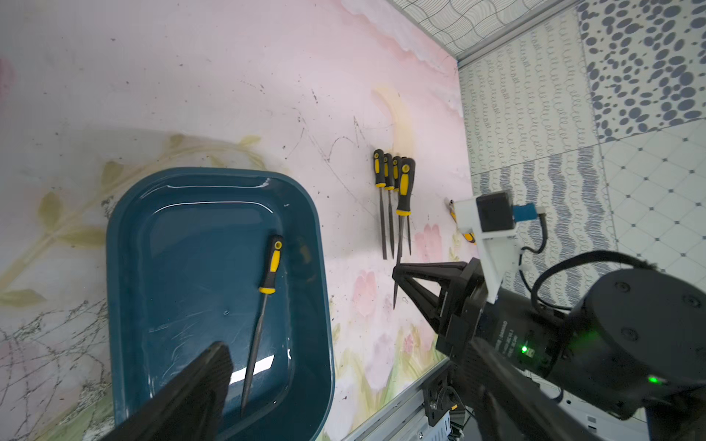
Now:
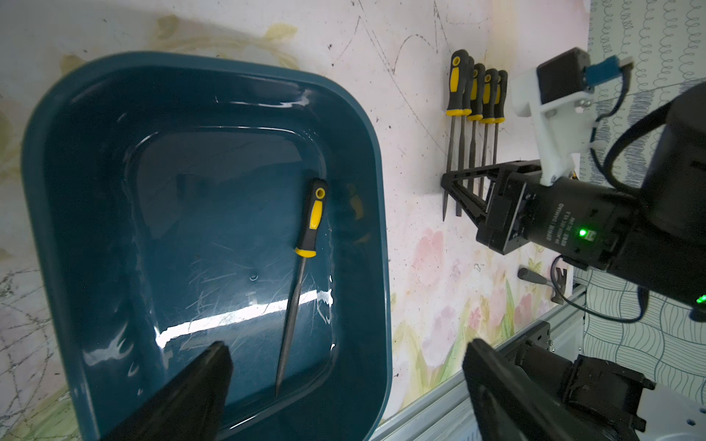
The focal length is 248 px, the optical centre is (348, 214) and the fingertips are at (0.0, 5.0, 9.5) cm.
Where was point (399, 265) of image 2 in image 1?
[341, 300]
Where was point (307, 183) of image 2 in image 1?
[268, 238]
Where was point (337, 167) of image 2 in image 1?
[290, 226]
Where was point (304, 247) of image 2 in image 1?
[265, 286]
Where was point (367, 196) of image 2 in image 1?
[312, 247]
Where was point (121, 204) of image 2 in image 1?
[134, 258]
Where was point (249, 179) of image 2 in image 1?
[225, 237]
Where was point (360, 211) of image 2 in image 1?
[308, 257]
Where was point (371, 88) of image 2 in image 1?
[313, 171]
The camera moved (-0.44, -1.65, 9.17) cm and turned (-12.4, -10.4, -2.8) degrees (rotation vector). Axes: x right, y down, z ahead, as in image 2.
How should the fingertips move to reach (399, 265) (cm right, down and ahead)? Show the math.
Same point in image 1: (341, 300)
Lens distortion: small, but non-square pixels can throw off triangulation
Depth ≈ 27.9 cm
Right of the camera ≈ 5.8 cm
Down from the camera ≈ 5.4 cm
From the fingertips = (right, down, depth) - fingertips = (5.8, 5.4, 27.9) - (0.0, 5.0, 9.5) = (5.8, 0.4, 18.4) cm
Is that point where the fingertips would close? no
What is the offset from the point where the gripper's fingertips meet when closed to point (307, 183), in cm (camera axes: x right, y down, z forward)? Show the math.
Same point in image 1: (268, 238)
Lens distortion: small
Corrected for the turn = (268, 238) rotated by (12.4, 10.4, 2.8) degrees = (316, 181)
Parallax in x = 316 - 307 = 9 px, too small to triangulate
Depth ≈ 21.1 cm
Right of the camera ≈ -3.4 cm
Down from the camera ≈ -2.5 cm
From the fingertips = (right, down, depth) - fingertips = (-3.4, -2.5, 21.1) - (0.0, 5.0, 9.5) = (-3.4, -7.5, 11.6) cm
Is that point where the fingertips would close? no
